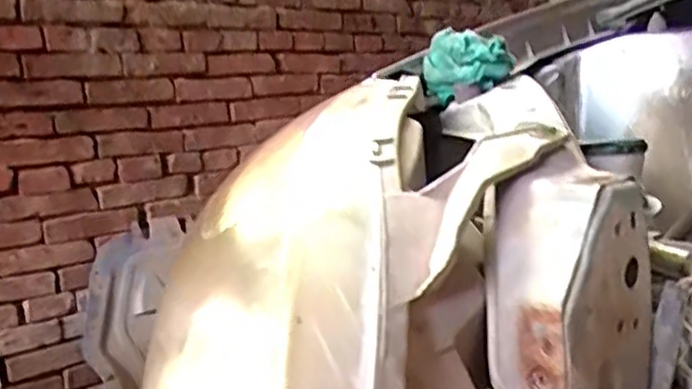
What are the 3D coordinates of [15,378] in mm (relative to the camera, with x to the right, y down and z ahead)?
(-787, 438, 1677)

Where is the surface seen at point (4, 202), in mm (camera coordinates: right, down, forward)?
(-776, 18, 1598)

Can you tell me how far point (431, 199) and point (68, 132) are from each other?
1.568 metres

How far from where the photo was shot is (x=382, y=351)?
267 mm

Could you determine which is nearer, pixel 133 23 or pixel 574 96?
pixel 574 96

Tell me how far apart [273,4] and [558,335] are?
188.7 centimetres

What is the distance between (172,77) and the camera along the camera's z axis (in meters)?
1.886

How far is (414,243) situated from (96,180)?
1.606 m

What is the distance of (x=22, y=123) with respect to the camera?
1669 millimetres

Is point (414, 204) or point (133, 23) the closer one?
point (414, 204)

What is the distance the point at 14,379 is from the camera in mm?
1676

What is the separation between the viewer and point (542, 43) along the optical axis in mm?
752

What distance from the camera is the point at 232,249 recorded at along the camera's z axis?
1.143ft

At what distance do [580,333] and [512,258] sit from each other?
0.043m

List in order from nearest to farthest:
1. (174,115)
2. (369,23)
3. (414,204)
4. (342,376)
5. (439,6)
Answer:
(342,376), (414,204), (174,115), (369,23), (439,6)

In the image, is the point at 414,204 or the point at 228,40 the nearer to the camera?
the point at 414,204

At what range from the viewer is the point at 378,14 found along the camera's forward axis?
2262 millimetres

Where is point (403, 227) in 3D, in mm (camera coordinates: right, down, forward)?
(26, 15, 317)

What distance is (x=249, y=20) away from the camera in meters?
2.032

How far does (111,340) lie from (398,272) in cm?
163.2

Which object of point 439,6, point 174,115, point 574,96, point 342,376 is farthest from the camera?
point 439,6

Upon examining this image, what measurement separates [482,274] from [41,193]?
1529mm

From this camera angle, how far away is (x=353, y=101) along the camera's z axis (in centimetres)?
48.8
